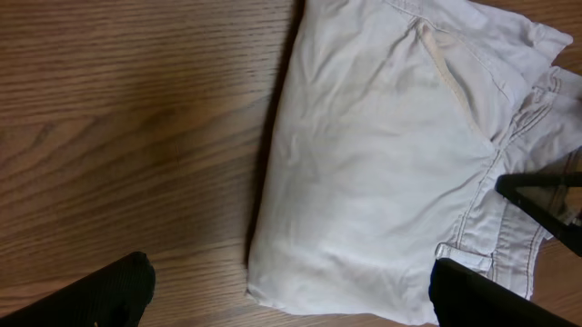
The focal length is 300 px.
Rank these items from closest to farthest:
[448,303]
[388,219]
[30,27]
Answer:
[448,303], [30,27], [388,219]

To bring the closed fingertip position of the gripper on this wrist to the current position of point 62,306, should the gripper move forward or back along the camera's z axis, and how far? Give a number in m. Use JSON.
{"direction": "back", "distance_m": 0.035}

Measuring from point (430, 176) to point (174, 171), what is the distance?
0.229m

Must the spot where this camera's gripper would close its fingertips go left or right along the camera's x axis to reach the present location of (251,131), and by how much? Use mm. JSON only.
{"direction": "left", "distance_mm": 32}

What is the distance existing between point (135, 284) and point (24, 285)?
0.238 meters

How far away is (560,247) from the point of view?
33.4cm

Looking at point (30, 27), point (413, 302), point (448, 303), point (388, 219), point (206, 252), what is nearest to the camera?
point (448, 303)

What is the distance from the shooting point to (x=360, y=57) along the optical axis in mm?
236

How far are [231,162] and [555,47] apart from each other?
12.03 inches

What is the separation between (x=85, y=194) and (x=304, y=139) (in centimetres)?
17.7

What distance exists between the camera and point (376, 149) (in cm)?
26.0

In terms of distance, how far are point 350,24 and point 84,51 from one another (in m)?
0.193

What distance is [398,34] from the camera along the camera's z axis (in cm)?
23.6

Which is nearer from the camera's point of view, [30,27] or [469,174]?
[30,27]

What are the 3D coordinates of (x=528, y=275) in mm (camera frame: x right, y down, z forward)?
(269, 127, 332)

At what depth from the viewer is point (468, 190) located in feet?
0.950

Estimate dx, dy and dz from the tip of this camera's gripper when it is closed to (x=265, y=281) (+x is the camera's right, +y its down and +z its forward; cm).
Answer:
(-2.4, 7.6, 18.2)

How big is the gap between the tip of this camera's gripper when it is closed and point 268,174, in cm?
15.7

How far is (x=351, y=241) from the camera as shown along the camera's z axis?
282 millimetres

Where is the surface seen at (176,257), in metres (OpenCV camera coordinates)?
(-0.100, 0.081, 0.255)

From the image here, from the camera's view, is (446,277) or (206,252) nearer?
(446,277)

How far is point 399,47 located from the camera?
0.784 feet

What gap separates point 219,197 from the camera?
24.7 cm

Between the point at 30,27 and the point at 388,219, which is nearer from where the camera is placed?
the point at 30,27

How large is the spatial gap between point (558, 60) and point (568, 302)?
0.300 m

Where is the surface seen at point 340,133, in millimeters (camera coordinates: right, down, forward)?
(41, -26, 250)

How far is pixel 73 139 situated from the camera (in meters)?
0.215
